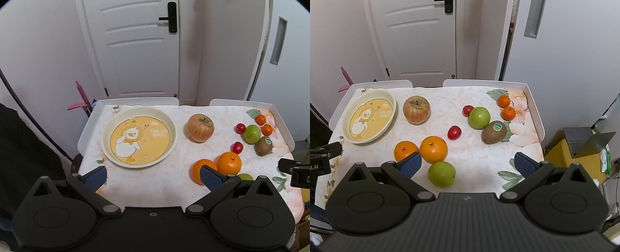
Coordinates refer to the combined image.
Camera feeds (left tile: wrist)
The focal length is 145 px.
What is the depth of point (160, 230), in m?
0.048
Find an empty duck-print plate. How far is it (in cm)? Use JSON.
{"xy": [108, 124], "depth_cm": 39.6}
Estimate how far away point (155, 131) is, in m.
0.403
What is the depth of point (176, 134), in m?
0.354
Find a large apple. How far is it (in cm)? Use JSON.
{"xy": [200, 128], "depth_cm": 33.2}
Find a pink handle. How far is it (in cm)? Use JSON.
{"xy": [82, 94], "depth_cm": 55.5}
